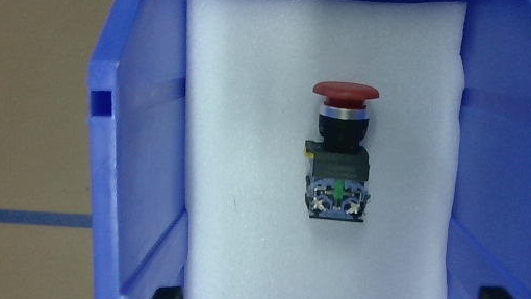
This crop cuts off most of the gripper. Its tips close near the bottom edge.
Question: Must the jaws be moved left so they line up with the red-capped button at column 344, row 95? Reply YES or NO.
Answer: NO

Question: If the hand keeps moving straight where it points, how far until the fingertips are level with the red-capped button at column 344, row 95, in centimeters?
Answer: Roughly 11.4 cm

